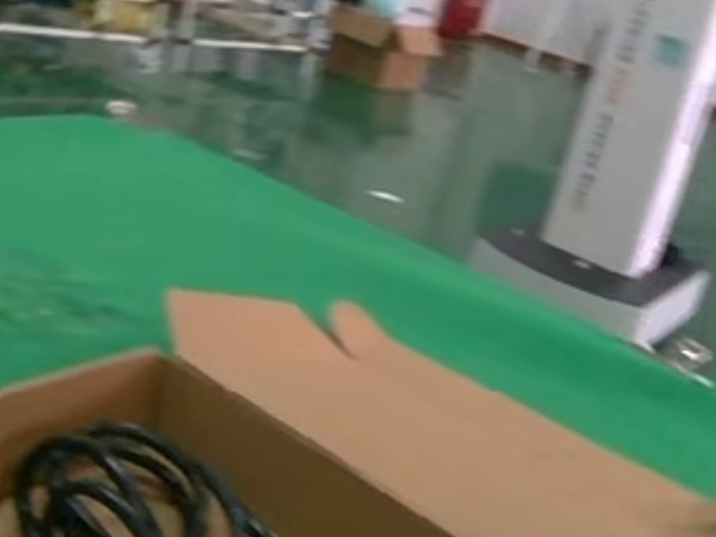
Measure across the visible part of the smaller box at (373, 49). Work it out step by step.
Actual size ≈ 61.9 cm
Edge pixels: (332, 40), (429, 63)
Size in the image = √((429 − 332)² + (63 − 40)²) = 100 px
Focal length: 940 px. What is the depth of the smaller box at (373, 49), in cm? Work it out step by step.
Distance from the camera = focal length × actual size / size in the image = 940 × 61.9 / 100 = 581.9 cm
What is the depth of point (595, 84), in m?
2.514
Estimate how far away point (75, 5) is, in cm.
453.0
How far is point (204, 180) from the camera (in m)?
0.884
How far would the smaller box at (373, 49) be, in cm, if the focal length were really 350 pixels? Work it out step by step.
Distance from the camera = focal length × actual size / size in the image = 350 × 61.9 / 100 = 216.7 cm
